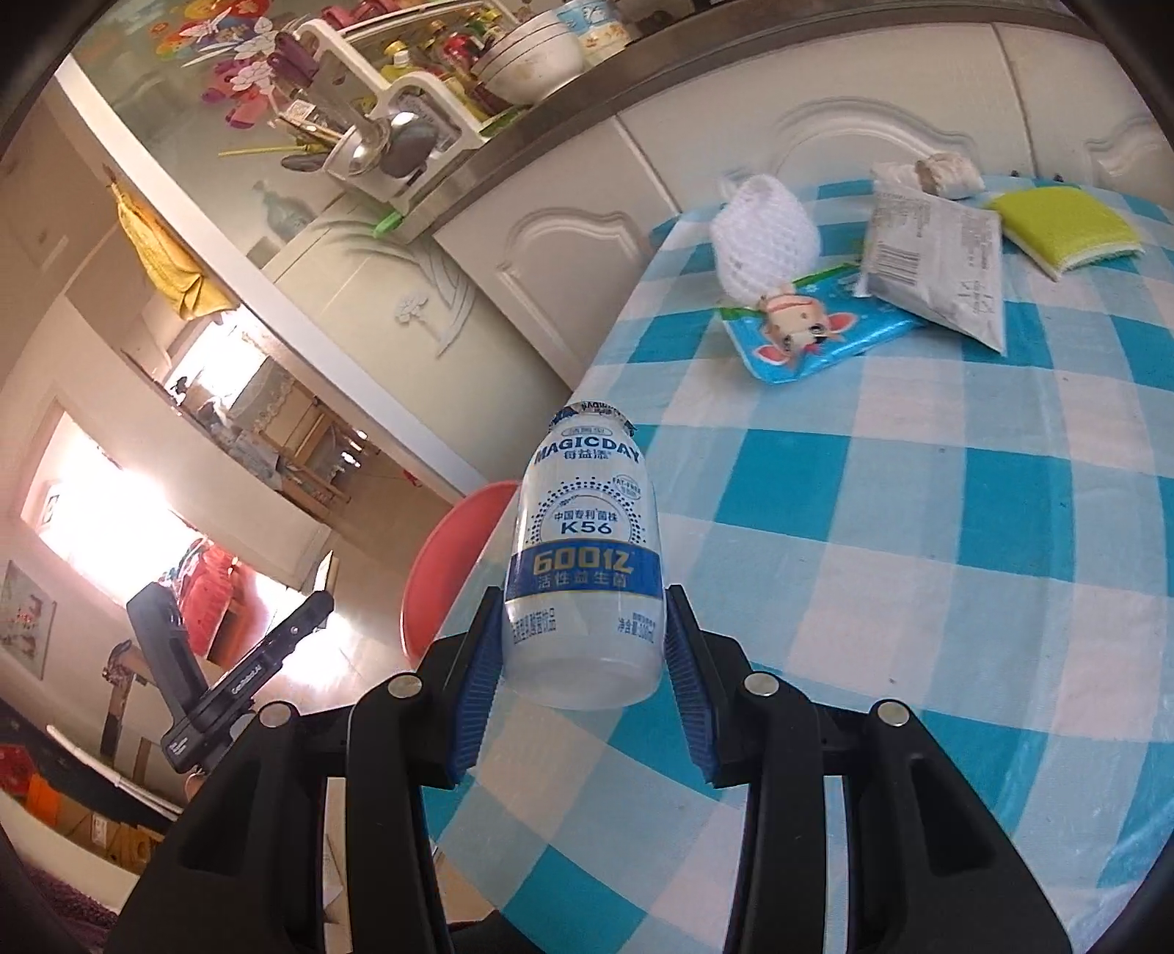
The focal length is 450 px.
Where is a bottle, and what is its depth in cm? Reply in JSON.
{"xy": [585, 591], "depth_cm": 9.7}
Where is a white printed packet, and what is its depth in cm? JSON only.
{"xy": [931, 253], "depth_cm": 17.4}
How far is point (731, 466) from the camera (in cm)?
21.9
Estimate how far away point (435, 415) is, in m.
0.789
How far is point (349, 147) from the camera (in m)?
0.415
